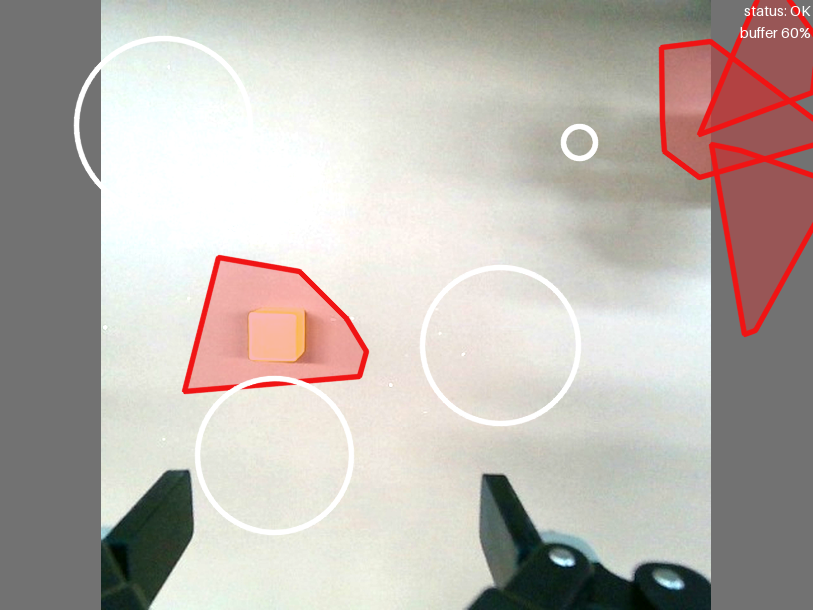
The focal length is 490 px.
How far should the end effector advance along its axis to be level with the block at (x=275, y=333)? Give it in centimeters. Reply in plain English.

Approx. 34.0 centimeters.

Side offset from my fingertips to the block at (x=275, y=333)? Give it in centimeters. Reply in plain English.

Best guess: 8.6 centimeters to the left.

